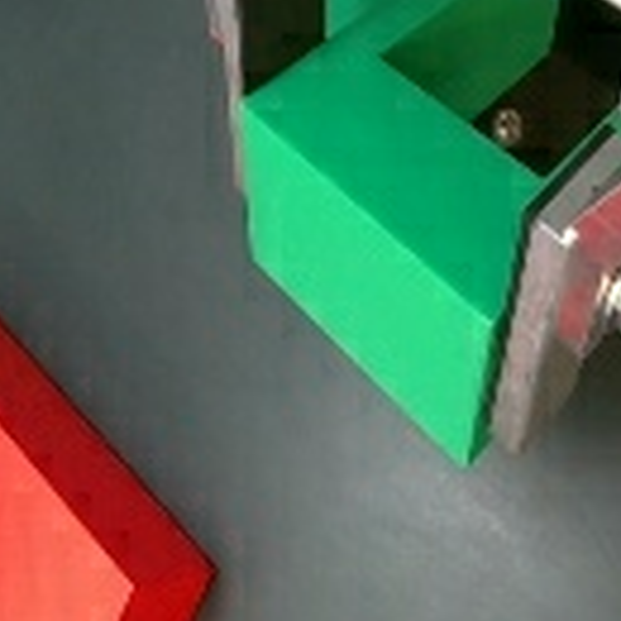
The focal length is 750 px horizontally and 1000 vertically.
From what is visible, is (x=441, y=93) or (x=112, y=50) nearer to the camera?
(x=441, y=93)

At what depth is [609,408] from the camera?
0.754 feet

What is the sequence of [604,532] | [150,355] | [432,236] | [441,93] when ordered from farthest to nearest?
[150,355], [604,532], [441,93], [432,236]

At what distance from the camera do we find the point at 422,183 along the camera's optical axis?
14.5cm

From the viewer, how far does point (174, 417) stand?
0.952ft

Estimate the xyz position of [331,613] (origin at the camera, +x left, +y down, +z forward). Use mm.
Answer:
(-8, 80, 256)

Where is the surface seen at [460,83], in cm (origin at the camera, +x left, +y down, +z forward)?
(-3.8, -4.3, 19.3)

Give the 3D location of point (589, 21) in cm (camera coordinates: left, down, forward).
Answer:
(-8.5, -6.6, 23.1)

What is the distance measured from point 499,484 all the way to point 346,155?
0.407 ft

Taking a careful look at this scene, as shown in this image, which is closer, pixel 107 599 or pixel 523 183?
pixel 523 183

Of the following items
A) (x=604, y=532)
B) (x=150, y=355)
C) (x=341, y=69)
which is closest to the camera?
(x=341, y=69)

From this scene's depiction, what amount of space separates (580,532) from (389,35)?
13.1 cm

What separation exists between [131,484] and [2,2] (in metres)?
0.179

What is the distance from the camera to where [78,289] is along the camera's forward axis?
12.41 inches

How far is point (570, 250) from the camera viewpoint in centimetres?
10.8

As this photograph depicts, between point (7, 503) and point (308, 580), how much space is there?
103mm

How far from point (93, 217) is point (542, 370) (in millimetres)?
235

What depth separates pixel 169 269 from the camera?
0.299m

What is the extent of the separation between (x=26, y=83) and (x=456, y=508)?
231mm

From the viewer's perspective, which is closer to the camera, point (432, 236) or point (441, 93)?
point (432, 236)

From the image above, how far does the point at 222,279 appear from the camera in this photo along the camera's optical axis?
29.0 cm

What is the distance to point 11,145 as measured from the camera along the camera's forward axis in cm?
33.8

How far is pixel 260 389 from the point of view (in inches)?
10.93
